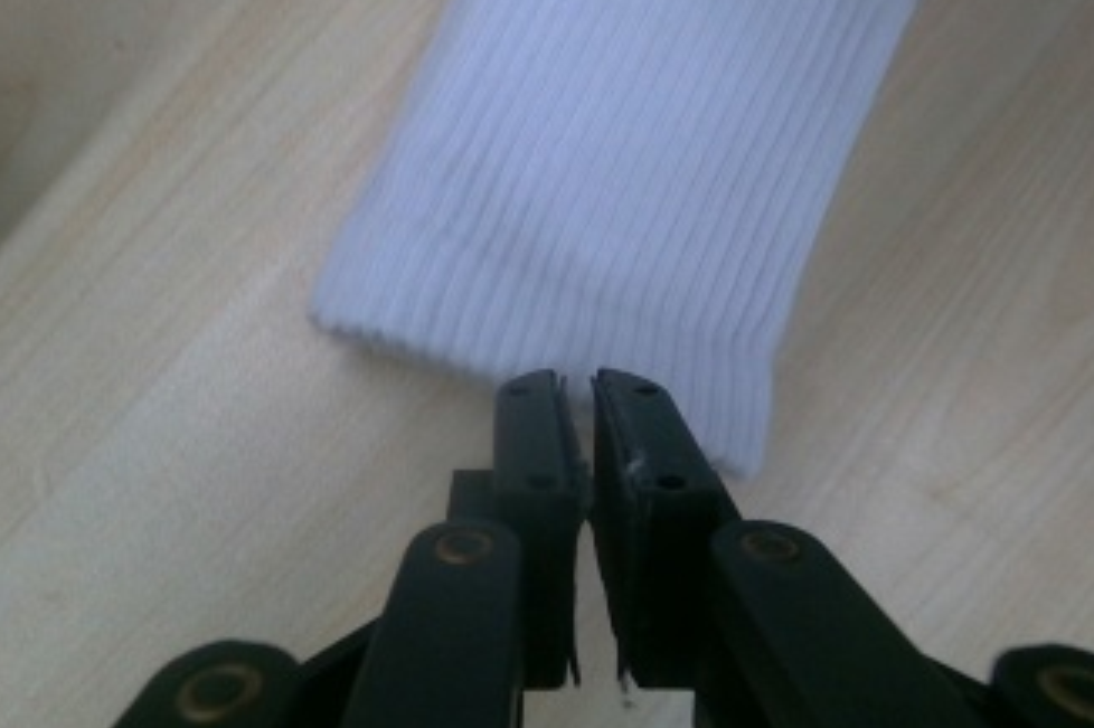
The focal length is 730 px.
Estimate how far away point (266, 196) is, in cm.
12.5
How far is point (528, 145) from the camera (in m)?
0.11
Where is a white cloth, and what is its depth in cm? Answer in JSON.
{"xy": [578, 233], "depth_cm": 11.3}
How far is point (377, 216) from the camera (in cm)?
10.9
